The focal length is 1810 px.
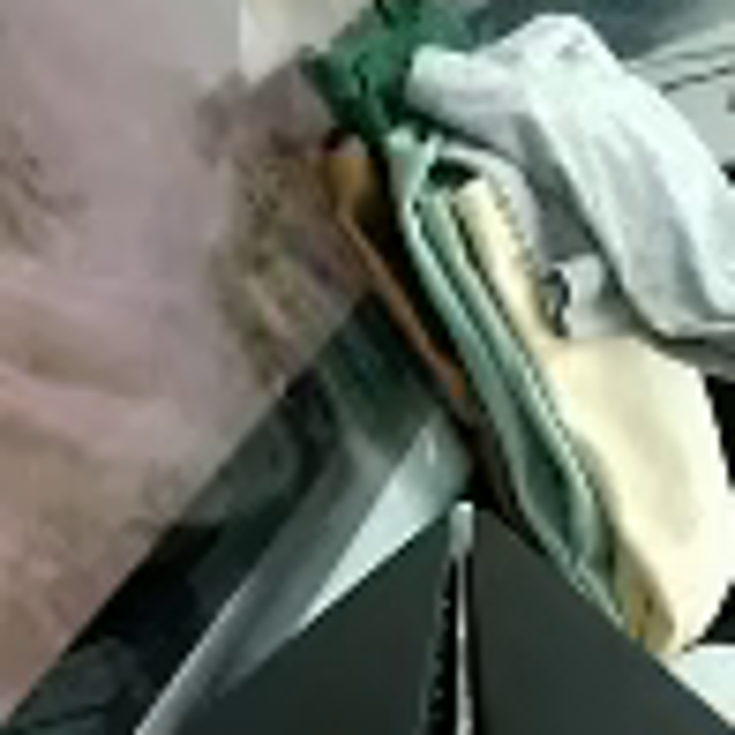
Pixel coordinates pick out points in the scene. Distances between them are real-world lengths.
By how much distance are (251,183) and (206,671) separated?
11.39 inches

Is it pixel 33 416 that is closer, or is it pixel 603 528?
pixel 33 416

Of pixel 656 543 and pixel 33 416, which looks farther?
pixel 656 543

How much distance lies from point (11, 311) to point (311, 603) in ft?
0.612

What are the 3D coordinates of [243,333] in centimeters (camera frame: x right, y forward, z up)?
(-5.7, 84.2, 1.6)

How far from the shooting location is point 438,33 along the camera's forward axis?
40.78 inches

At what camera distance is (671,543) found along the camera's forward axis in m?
1.008

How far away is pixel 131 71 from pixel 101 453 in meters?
0.212

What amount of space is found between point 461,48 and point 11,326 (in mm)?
455

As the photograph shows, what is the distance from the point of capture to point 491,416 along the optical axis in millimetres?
956

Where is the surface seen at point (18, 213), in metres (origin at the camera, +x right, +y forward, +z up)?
(-0.137, 0.715, 0.061)

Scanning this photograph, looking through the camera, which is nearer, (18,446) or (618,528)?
(18,446)

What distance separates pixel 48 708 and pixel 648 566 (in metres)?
0.454

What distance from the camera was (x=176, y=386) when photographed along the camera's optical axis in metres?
0.773

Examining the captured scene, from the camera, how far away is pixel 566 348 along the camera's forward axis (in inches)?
37.80

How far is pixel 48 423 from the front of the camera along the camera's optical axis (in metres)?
0.682

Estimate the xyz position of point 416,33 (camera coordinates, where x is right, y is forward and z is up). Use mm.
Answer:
(28, 1017, 190)

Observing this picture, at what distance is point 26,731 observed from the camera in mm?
610

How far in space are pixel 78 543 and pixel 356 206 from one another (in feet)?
0.985

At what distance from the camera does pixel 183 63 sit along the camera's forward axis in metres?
0.885

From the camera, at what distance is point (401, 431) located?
927 mm
